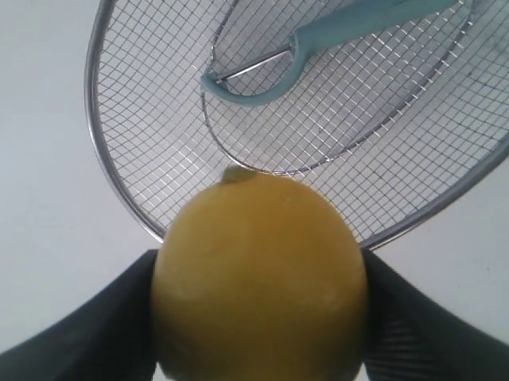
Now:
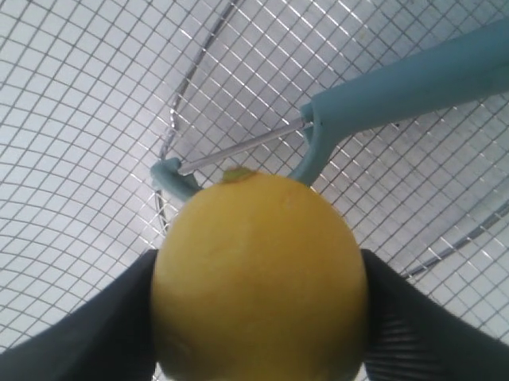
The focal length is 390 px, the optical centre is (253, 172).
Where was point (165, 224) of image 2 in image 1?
[206, 117]
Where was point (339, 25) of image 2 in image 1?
out of view
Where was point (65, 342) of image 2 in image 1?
on the gripper
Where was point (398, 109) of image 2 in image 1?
[342, 34]
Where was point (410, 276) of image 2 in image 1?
[358, 147]
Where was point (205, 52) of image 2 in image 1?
[233, 9]
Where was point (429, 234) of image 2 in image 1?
[368, 119]
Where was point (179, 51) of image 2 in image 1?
[217, 8]
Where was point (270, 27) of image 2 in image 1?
out of view
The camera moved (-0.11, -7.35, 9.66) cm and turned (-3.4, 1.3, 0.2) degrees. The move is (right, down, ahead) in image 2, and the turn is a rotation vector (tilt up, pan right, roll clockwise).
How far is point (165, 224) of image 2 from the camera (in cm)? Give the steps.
Match in image 1: (206, 117)
Lens distortion: small
Corrected for the turn = (206, 117) rotated by (3.4, -1.3, -0.2) degrees = (196, 93)
Parallax in y = 93 - 224 = -131 px
Pixels from centre = 93 - 172 = -79 px
Depth = (focal length · move down - pixels from centre · move ahead) / parallax = (390 · (-7.35) - (-79) · 9.66) / (-131) = (-2866.5 - (-763.14)) / (-131) = -2103.36 / (-131) = 16.1 cm
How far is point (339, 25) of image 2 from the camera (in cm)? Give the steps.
Match in image 1: out of view, so can't triangulate
Depth by eye ≈ 14.1 cm
